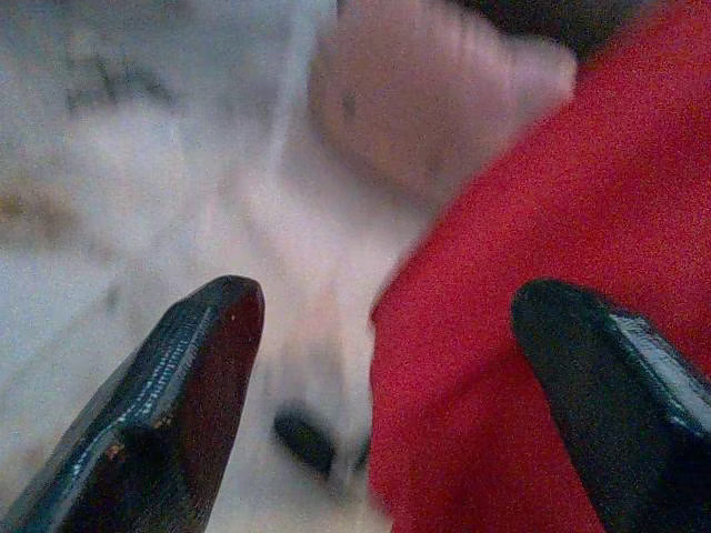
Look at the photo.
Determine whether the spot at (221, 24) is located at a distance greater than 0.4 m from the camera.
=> Yes
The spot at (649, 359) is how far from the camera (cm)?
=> 6.5 cm
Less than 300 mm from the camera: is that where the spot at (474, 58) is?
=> No
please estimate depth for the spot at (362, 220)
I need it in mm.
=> 830 mm
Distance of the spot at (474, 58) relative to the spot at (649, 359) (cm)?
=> 68.3 cm
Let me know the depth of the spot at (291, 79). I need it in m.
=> 0.886 m
